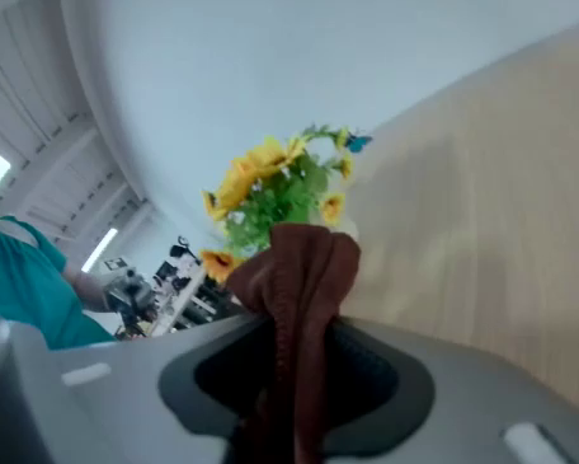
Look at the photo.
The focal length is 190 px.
Q: I'd like to know which is nearer the camera: point column 334, row 85 or point column 252, row 192. Tell me briefly.
A: Closer: point column 252, row 192
Q: At what distance from the camera does point column 248, row 170 appear? Roughly is fine. Tell me briefly.
A: The depth is 17 cm.
Q: How do point column 279, row 117 and point column 358, row 284 compare, which is closer to the camera? Tell me briefly.
A: Point column 358, row 284, by the look of it.
Q: please estimate depth for point column 453, row 268
Roughly is fine. Tell me briefly.
A: I'd estimate 11 cm.
Q: please estimate depth for point column 470, row 300
Roughly is fine. Tell me briefly.
A: The camera is 9 cm from point column 470, row 300.
Q: Work out how far point column 279, row 117 is from point column 248, row 170. Roughly is fine. Tell me briefly.
A: It comes to 53 cm.
